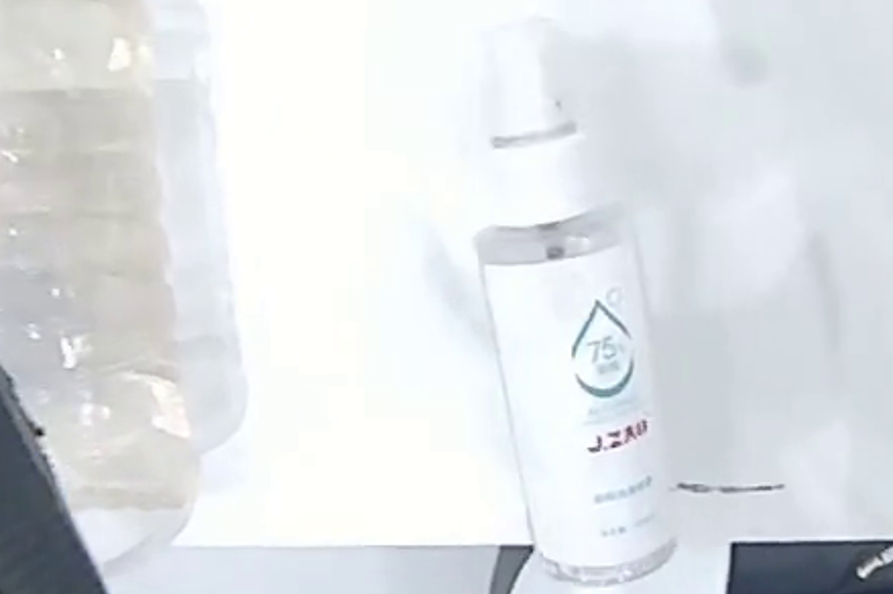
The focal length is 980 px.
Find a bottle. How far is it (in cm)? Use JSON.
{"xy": [558, 257], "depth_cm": 22.5}
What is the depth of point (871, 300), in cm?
27.0
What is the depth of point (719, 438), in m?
0.282
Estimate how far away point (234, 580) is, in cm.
94.9
